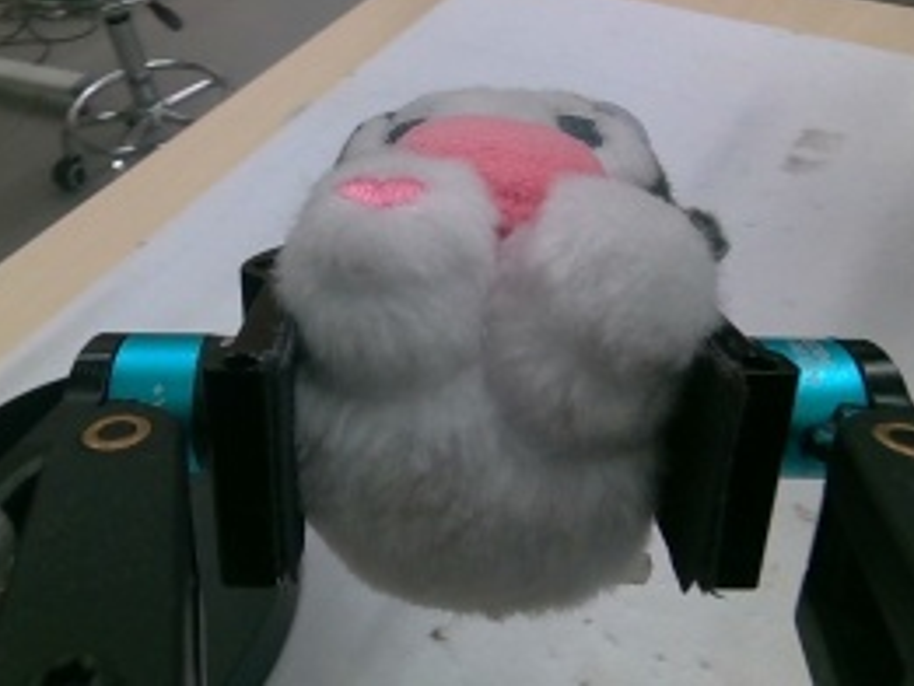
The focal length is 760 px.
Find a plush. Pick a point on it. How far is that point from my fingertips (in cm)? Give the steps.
Where the fingertips would meet: pixel (457, 316), depth: about 11.4 cm
Plush: pixel (499, 260), depth: about 8.5 cm
Ahead = object depth - fingertip depth = 8.5 - 11.4 = -2.9 cm
Right of the fingertips: about 0.2 cm
Down from the fingertips: about -0.8 cm
Total distance = sqrt(ahead^2 + right^2 + down^2) = sqrt((-2.9)^2 + 0.2^2 + (-0.8)^2) = 3.0 cm
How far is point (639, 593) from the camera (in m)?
0.269
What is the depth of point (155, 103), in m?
1.466
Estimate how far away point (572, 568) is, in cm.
8.5
